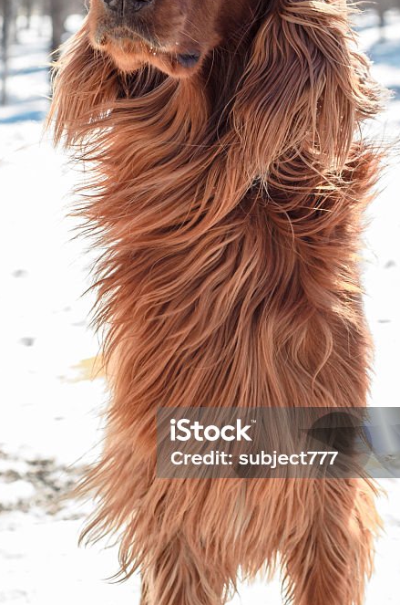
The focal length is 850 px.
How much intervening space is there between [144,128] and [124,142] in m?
0.07

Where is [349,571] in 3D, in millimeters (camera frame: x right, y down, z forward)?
(393, 706, 2240)

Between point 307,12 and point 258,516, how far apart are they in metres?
1.24

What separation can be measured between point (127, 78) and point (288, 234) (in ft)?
2.00

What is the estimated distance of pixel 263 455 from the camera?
6.93 ft

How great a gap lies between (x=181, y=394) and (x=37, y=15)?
55300 millimetres

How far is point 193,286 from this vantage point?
2.12 meters

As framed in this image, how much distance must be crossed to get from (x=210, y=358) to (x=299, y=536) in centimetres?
53

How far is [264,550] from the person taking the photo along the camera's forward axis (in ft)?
7.29

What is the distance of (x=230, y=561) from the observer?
2225 millimetres

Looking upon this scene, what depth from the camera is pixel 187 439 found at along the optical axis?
6.86 ft

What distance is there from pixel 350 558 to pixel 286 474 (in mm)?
317

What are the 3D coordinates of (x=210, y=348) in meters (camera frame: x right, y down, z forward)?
(0.03, 0.11, 2.11)

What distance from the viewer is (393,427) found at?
12.3ft

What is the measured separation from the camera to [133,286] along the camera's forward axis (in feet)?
7.18

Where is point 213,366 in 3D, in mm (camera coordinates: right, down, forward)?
(34, 157, 2103)

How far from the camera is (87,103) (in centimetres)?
231

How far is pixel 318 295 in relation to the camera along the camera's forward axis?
6.81 ft
